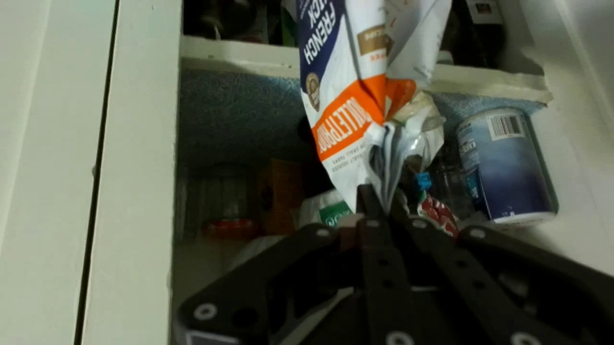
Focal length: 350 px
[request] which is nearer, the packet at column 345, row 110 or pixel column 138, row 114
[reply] The packet at column 345, row 110.
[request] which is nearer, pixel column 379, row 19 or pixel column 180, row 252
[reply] Pixel column 379, row 19.
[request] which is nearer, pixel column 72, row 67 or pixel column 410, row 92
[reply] Pixel column 410, row 92.
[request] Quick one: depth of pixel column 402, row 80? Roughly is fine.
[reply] Approximately 16 cm.
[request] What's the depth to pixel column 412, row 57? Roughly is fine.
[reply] Approximately 16 cm.
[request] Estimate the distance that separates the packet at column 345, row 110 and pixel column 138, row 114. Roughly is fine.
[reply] Approximately 16 cm.
